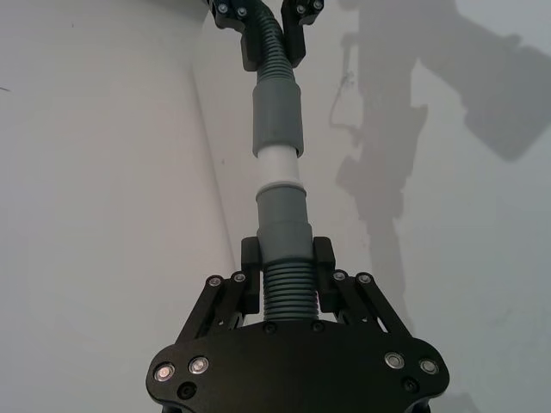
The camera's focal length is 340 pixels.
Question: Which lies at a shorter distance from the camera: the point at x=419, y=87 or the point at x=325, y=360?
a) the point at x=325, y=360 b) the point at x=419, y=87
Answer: a

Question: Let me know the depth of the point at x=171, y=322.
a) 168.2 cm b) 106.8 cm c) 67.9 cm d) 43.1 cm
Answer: d

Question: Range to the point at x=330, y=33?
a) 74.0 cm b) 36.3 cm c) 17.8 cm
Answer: b

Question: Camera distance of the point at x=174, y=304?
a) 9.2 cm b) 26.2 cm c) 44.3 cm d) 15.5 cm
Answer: c

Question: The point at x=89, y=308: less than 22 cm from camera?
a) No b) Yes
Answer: a

